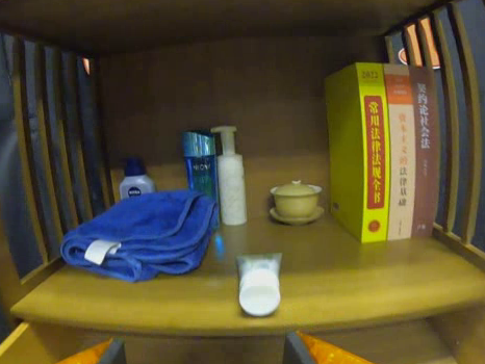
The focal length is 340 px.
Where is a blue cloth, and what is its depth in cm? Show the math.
Pixel: (157, 224)
Edges: (62, 252), (213, 224)
Apparent size = sqrt((213 - 62)^2 + (252 - 224)^2) = 154 px
Real size: about 19.4 cm
Distance from the camera = focal length * real size / apparent size = 340 * 19.4 / 154 = 42.8 cm
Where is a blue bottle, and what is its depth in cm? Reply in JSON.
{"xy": [199, 140], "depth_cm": 51.1}
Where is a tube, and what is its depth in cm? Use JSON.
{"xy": [259, 265], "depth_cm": 32.7}
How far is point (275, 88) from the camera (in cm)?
54.4
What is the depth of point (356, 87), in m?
0.38
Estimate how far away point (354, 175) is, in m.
0.44
